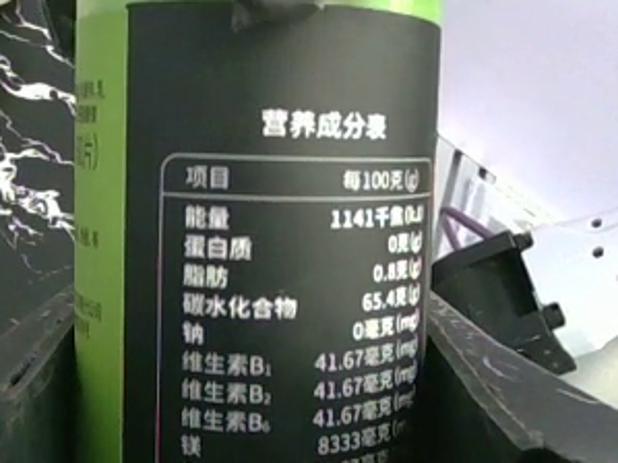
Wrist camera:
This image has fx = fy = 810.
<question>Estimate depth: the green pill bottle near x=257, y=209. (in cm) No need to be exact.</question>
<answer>9 cm</answer>
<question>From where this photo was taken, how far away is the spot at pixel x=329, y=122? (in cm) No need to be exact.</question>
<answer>9 cm</answer>
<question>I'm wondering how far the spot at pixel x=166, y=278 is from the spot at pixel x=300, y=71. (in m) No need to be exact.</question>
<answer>0.03 m</answer>
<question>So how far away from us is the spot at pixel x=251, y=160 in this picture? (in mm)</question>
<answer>87 mm</answer>
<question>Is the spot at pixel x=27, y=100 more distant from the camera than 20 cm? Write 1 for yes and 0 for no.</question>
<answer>1</answer>
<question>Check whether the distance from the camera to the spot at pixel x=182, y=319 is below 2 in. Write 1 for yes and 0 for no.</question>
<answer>0</answer>
